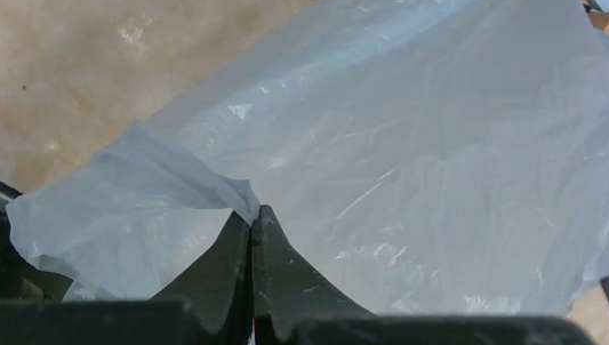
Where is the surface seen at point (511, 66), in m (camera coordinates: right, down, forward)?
(0.123, -0.064, 0.307)

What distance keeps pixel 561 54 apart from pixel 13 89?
32.9 cm

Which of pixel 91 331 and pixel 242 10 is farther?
pixel 242 10

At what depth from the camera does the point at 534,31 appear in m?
0.316

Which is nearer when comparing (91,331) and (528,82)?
(91,331)

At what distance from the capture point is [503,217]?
29.3cm

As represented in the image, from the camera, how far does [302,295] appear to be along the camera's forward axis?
0.083m

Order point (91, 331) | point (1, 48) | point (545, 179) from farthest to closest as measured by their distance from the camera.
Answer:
point (545, 179) > point (1, 48) > point (91, 331)

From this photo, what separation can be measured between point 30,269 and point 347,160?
0.189 m

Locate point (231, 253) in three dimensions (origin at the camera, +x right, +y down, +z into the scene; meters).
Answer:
(-0.016, 0.017, 0.104)

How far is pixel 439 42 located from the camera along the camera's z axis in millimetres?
297

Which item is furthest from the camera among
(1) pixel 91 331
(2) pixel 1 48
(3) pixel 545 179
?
(3) pixel 545 179

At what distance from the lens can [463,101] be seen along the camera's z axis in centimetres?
29.8

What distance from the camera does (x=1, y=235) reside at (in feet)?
0.922

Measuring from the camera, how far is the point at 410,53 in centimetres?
28.8

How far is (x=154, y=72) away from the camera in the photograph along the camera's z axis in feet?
0.973

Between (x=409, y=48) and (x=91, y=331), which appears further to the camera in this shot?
(x=409, y=48)

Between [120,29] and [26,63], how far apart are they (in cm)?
5.7

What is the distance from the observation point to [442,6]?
29.2 cm

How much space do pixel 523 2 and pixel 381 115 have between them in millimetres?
126

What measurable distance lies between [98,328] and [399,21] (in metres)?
0.270

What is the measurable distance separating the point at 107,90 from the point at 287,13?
0.125 m

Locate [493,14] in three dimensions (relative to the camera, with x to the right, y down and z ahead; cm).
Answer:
(11.5, -9.7, 31.1)
